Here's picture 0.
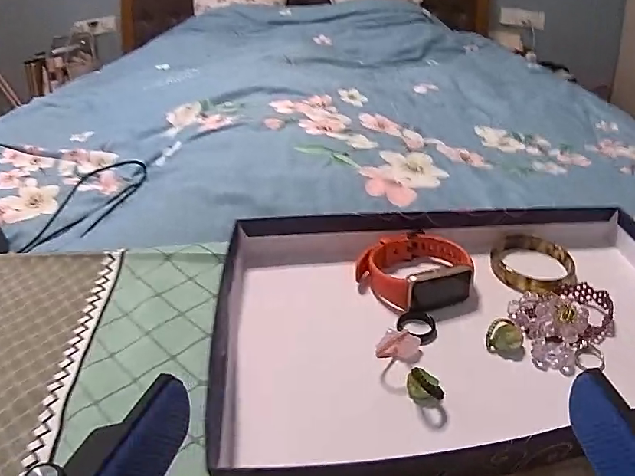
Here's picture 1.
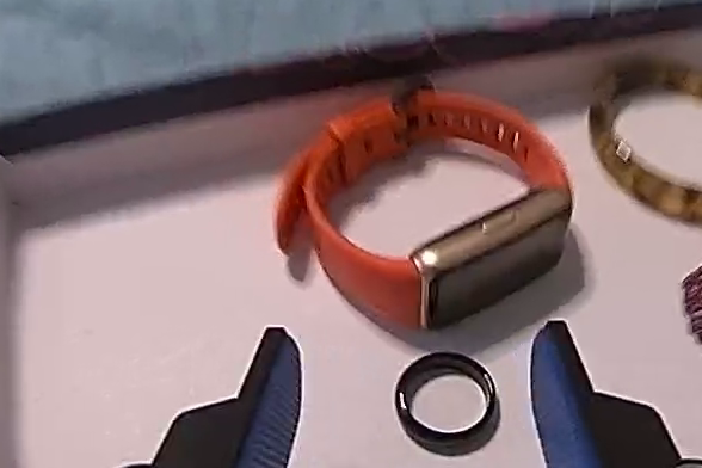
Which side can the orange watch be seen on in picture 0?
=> right
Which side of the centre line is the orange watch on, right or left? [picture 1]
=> right
